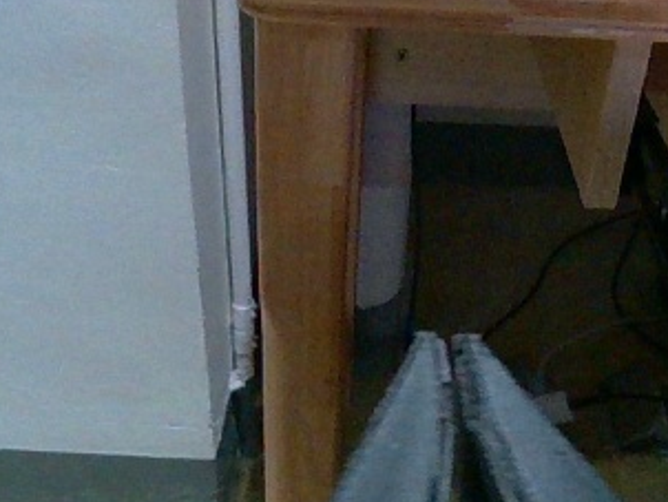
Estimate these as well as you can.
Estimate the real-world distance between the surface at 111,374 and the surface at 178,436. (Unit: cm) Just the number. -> 10.1
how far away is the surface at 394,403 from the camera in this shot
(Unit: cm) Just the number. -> 8.7
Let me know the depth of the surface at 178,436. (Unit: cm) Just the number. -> 90.2
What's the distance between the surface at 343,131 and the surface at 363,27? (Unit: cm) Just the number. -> 4.4
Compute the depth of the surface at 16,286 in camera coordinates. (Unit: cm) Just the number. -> 78.6
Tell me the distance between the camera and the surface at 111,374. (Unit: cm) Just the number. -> 85.2
